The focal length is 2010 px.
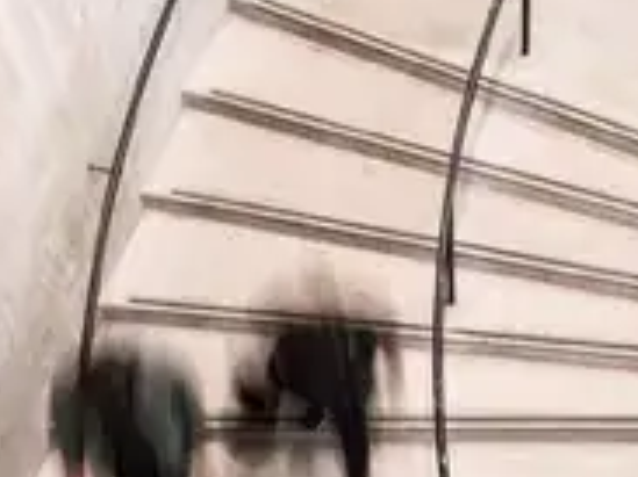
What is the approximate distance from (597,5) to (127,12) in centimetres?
230

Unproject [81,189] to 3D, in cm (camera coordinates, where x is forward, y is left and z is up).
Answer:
(853, 99, 21)

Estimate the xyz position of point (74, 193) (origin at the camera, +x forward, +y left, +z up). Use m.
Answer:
(8.49, 1.02, 0.19)

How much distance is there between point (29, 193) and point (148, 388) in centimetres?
96

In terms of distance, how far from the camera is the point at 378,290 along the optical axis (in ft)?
28.5

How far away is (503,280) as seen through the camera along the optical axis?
28.7 ft

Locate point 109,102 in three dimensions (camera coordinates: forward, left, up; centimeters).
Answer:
(856, 88, 57)

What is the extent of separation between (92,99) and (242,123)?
97 cm

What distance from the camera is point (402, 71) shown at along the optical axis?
9.24m

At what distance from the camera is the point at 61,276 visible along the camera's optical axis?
8524 mm

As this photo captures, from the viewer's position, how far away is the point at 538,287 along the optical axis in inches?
345

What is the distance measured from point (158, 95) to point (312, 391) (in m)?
1.54

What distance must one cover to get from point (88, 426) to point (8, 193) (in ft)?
3.62

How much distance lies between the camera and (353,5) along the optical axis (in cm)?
939

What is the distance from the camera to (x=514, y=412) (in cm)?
847

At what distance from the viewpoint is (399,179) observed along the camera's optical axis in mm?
8984

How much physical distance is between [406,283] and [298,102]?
41.0 inches

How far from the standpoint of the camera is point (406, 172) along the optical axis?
29.5 feet
